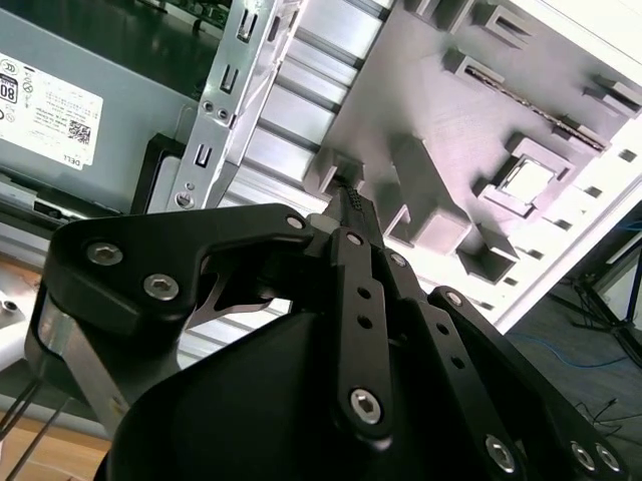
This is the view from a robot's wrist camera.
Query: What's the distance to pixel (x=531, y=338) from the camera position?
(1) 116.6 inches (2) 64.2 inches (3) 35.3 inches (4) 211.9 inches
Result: 2
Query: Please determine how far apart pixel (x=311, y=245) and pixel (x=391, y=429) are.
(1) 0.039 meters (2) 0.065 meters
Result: 2
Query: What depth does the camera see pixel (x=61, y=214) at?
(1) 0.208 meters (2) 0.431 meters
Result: 1
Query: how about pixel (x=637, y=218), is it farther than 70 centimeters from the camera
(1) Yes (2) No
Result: 1
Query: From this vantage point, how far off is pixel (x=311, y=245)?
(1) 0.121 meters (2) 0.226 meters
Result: 1
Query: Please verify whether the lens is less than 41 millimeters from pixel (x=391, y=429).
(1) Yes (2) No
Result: 2
